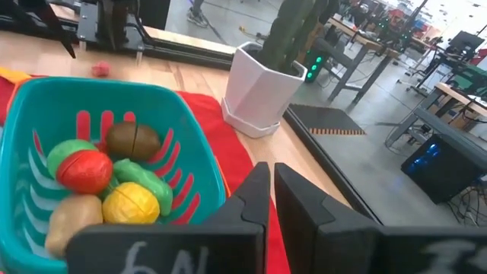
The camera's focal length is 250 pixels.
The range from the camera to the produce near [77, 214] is 22 centimeters.
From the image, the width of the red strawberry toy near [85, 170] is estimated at 4 centimeters.
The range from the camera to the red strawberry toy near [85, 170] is 23 centimeters.
